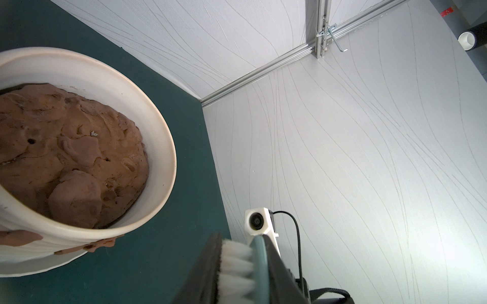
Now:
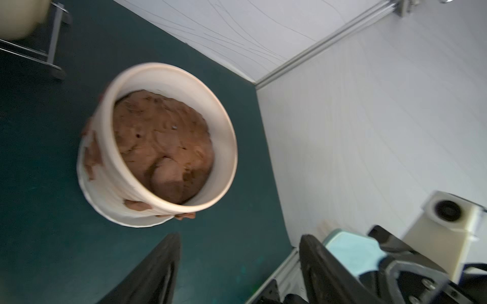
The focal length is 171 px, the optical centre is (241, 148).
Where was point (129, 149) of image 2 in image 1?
[12, 158]
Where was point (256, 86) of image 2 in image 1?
[202, 103]
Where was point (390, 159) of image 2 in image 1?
[317, 170]
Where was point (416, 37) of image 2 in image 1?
[327, 74]
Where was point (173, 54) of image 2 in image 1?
[103, 55]
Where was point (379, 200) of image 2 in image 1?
[312, 207]
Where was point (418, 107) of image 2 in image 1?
[333, 128]
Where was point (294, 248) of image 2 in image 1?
hidden
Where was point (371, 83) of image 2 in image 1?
[300, 107]
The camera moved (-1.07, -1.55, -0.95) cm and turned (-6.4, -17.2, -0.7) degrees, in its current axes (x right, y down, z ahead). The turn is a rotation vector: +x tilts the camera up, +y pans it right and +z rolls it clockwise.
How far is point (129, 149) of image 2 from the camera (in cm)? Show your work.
Match in image 1: (12, 158)
Lens distortion: small
With the camera's turn undone = (12, 158) rotated by (6.4, 17.2, 0.7) degrees = (116, 137)
Disparity in x = 116 - 129 = -13 px
Pixels from centre = 116 - 241 = -125 px
Depth = (focal length × move right - pixels from centre × move ahead) / disparity = (171 × (-1.07) - (-125) × (-0.95)) / (-13) = (-182.97 - 118.75) / (-13) = -301.72 / (-13) = 23.2 cm
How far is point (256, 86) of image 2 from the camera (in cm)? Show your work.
Match in image 1: (202, 103)
Lens distortion: small
With the camera's turn undone = (202, 103) rotated by (6.4, 17.2, 0.7) degrees = (254, 83)
Disparity in y = 83 - 86 = -3 px, too small to triangulate
Estimated depth ≈ 81.4 cm
